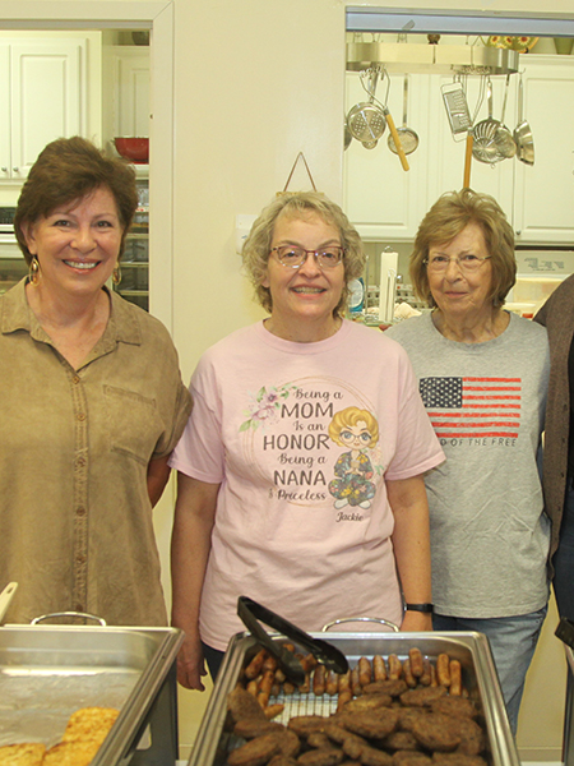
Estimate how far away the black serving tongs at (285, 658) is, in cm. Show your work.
Edges: (237, 606), (347, 669)
Actual span ≈ 17.2 cm
Apparent span = √((347 − 237)² + (669 − 606)²) = 127 px
Focal length ≈ 800 px
Depth = focal length × actual span / apparent span = 800 × 17.2 / 127 = 108.3 cm
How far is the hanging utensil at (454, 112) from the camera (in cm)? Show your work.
Edges: (451, 83), (463, 138)
Actual span ≈ 20.2 cm
Apparent span = √((463 − 451)² + (138 − 83)²) = 56 px
Depth = focal length × actual span / apparent span = 800 × 20.2 / 56 = 288.6 cm
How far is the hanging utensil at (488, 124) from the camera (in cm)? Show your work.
Edges: (487, 79), (495, 164)
Actual span ≈ 37.5 cm
Apparent span = √((495 − 487)² + (164 − 79)²) = 85 px
Depth = focal length × actual span / apparent span = 800 × 37.5 / 85 = 352.9 cm
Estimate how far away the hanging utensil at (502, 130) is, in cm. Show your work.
Edges: (506, 76), (513, 157)
Actual span ≈ 36.3 cm
Apparent span = √((513 − 506)² + (157 − 76)²) = 81 px
Depth = focal length × actual span / apparent span = 800 × 36.3 / 81 = 358.5 cm
